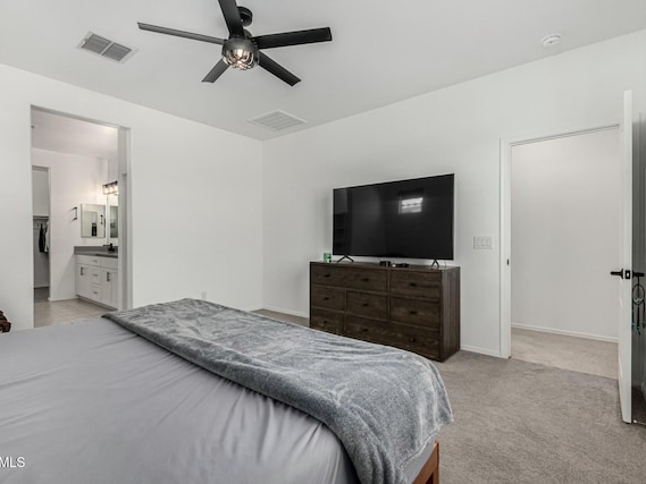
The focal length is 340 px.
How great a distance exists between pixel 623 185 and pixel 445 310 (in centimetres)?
154

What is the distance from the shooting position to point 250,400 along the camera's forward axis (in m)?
0.98

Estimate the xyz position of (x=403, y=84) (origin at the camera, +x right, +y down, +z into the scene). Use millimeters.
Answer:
(805, -1590, 3463)

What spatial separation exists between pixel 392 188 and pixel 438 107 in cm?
97

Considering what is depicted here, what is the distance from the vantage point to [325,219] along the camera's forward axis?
4.57 metres

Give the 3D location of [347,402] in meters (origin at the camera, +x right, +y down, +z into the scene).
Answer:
(0.07, 0.45, 0.96)

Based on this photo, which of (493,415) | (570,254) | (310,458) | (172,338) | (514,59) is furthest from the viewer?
(570,254)

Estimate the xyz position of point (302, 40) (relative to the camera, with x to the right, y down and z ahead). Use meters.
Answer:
(-0.13, -1.27, 2.13)

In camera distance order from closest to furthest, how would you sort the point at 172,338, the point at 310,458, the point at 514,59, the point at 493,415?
the point at 310,458, the point at 172,338, the point at 493,415, the point at 514,59

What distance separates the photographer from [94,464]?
0.69 meters

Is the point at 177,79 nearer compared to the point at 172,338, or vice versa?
the point at 172,338

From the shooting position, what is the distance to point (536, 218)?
4306mm

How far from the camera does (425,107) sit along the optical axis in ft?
12.2

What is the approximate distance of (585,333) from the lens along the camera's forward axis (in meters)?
3.98

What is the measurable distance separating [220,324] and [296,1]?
83.1 inches

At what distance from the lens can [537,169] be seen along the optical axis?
430 centimetres

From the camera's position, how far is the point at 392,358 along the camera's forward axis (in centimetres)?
131

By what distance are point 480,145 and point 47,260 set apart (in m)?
7.97

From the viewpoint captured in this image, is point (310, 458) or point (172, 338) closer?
point (310, 458)

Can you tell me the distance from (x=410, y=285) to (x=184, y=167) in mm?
3154

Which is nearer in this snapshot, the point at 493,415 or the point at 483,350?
the point at 493,415

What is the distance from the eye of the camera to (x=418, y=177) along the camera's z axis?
3775 millimetres

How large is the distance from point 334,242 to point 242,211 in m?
1.65
